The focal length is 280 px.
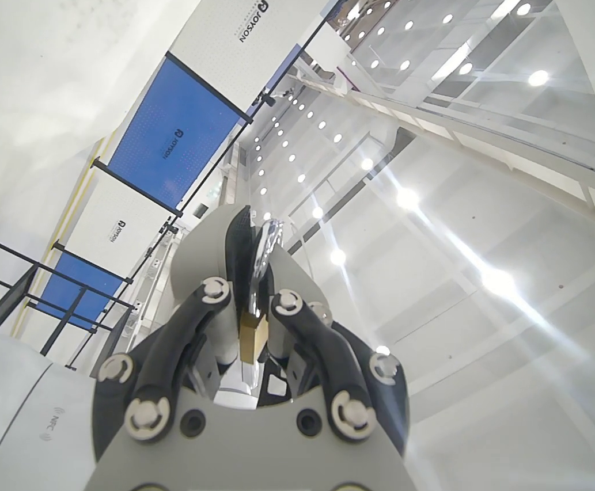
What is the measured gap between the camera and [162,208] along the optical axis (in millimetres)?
3660

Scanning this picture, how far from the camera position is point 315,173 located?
9925 millimetres

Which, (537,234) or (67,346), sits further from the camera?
(537,234)

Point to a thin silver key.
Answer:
(264, 251)

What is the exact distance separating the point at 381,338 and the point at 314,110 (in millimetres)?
8470

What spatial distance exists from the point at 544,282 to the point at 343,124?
7.228m

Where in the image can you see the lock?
(249, 337)

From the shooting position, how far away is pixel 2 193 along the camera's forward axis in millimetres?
251

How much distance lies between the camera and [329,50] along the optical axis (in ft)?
28.060

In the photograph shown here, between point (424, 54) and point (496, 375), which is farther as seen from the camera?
point (424, 54)

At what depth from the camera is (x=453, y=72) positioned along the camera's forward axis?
789.6 cm

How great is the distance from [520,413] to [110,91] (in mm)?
7503

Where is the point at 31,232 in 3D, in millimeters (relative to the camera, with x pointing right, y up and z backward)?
(-2928, 128, -2595)

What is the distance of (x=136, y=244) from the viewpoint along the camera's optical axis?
159.00 inches

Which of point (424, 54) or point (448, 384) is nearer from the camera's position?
point (448, 384)

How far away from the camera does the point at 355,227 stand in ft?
29.750

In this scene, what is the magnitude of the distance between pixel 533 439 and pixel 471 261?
3.539 metres

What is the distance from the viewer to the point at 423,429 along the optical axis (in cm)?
659.5

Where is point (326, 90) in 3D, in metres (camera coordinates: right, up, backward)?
(1.085, 5.741, -10.116)
